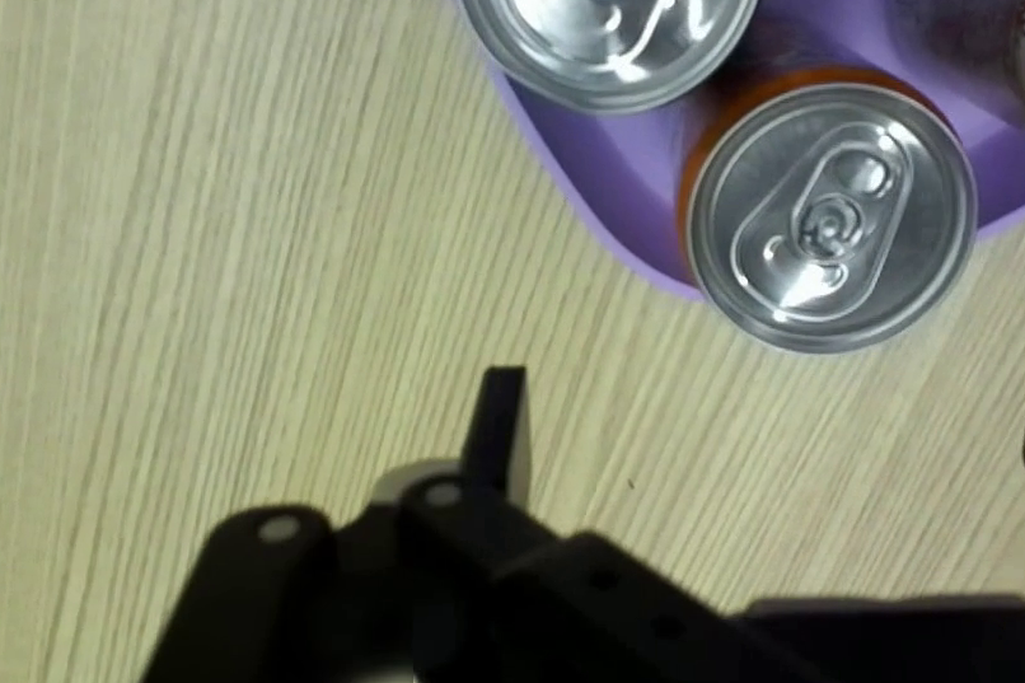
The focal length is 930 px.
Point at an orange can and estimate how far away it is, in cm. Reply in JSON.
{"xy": [825, 210], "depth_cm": 17.0}
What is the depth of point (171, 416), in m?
0.318
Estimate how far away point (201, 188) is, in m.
0.289
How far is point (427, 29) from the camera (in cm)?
27.0
